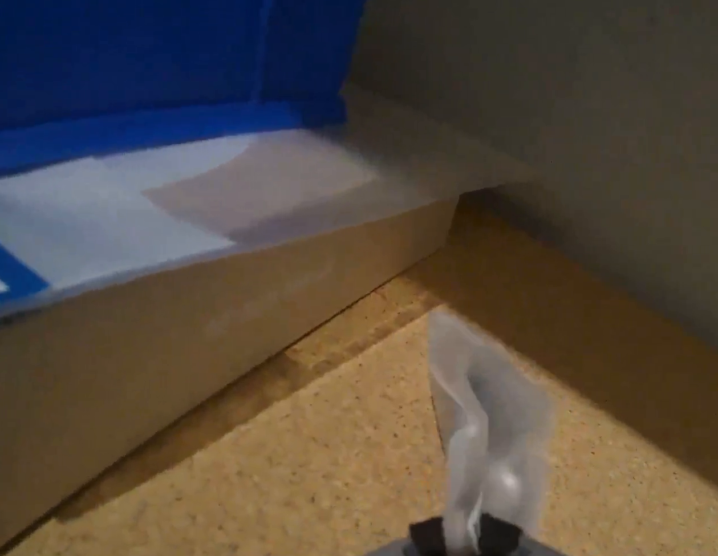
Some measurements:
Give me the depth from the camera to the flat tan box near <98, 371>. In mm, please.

102 mm

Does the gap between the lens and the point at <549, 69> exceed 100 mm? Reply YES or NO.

YES

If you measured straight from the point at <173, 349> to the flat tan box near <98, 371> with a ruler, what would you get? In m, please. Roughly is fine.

0.02 m

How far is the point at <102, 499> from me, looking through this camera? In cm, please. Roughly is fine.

11 cm

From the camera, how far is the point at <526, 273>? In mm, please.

228 mm

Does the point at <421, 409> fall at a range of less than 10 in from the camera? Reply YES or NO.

YES

